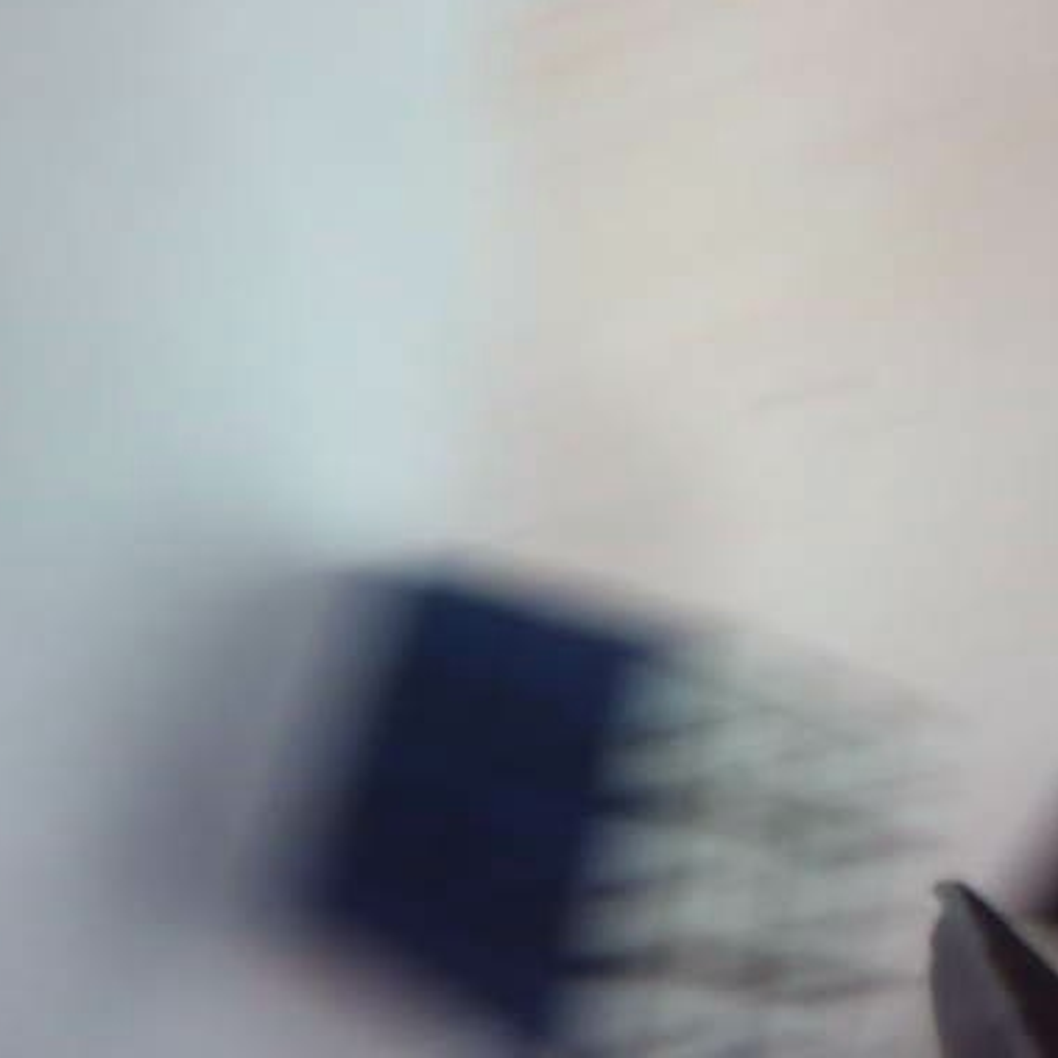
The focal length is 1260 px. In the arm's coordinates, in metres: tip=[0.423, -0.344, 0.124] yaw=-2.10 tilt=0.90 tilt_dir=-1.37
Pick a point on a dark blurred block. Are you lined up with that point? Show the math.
Dark blurred block: at (565, 824)
Going straight down, the gripper lands at: (23, 715)
Error right in the image: about 0.039 m
Error up in the image: about -0.007 m
Image right, in the arm's axes = (cos(yaw), sin(yaw)) = (cos(-2.10), sin(-2.10)) = (-0.505, -0.863)
Image up, in the arm's axes = (-sin(yaw), cos(yaw)) = (0.863, -0.505)
Move = error right * image right + error up * image up = 0.039 * (-0.505, -0.863) + (-0.007) * (0.863, -0.505) = (-0.026, -0.030) m
Goal = tip + move = (0.423, -0.344) + (-0.026, -0.030) = (0.397, -0.374) m
Length of the move = sqrt((-0.026)^2 + (-0.030)^2) = 0.040 m
Lined up (within 0.02 m)? 0.040 >= 0.02, so no
